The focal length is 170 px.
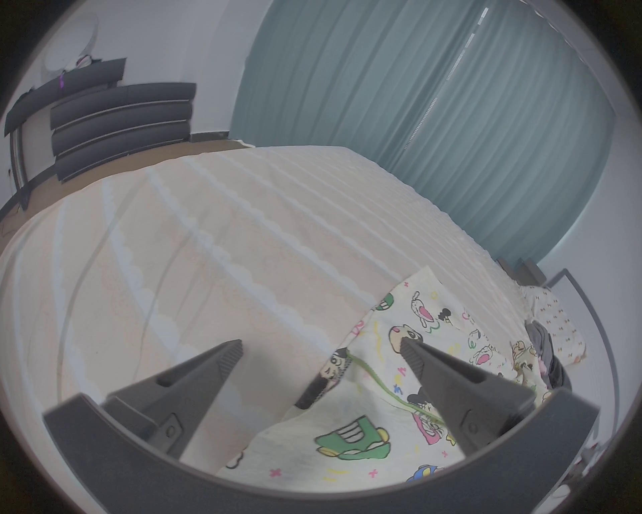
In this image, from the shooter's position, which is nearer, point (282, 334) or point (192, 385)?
point (192, 385)

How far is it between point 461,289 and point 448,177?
1.137 metres

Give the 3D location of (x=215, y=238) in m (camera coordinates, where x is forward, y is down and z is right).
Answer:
(0.161, -0.019, -0.107)

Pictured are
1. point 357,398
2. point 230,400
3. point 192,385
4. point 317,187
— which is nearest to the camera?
point 192,385

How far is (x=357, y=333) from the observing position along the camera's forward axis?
15.3cm

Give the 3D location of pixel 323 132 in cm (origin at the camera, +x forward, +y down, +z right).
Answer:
(120.4, -99.7, 3.0)

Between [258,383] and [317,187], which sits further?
[317,187]

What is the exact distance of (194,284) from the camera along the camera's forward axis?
0.121 meters

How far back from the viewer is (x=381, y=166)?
1.179m

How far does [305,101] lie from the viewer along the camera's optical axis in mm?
1104

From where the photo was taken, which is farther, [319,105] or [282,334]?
[319,105]

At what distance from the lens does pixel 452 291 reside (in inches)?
11.49

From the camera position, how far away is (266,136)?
139.5cm

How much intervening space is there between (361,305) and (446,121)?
56.18 inches

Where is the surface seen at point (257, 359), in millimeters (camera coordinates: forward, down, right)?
(106, 72, -44)

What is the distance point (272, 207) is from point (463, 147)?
142.3cm

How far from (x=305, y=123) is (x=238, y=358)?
5.302 ft

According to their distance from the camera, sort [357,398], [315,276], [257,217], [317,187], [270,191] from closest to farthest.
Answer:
[357,398] → [315,276] → [257,217] → [270,191] → [317,187]

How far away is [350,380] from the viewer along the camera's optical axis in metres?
0.117

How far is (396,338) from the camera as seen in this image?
0.504 feet

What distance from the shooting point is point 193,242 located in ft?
0.479

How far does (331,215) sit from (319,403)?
257mm

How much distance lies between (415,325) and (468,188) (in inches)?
54.97
